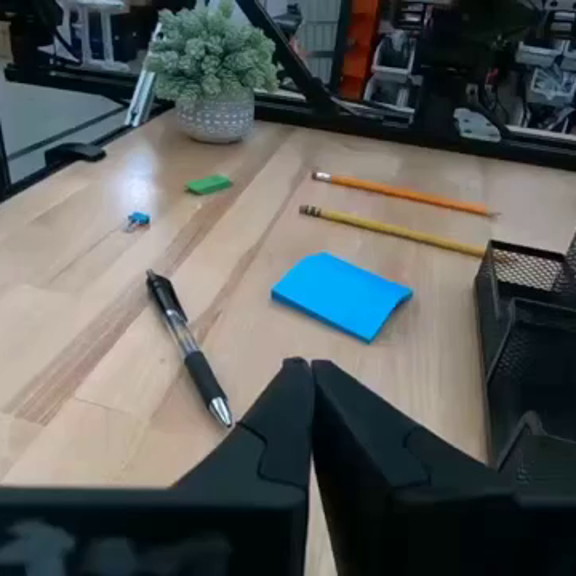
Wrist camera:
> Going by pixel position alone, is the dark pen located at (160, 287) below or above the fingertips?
above
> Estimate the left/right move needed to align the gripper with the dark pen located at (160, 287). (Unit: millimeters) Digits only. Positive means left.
+75
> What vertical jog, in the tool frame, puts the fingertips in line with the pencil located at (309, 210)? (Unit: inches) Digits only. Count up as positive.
-1.7
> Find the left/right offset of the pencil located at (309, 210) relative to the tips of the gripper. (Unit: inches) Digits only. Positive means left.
-1.5
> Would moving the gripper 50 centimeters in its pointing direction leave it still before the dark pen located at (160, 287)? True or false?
false
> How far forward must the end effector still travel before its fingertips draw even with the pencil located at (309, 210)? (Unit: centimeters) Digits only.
37.9
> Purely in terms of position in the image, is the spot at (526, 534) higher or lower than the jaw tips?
lower
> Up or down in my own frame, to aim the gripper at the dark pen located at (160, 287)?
down
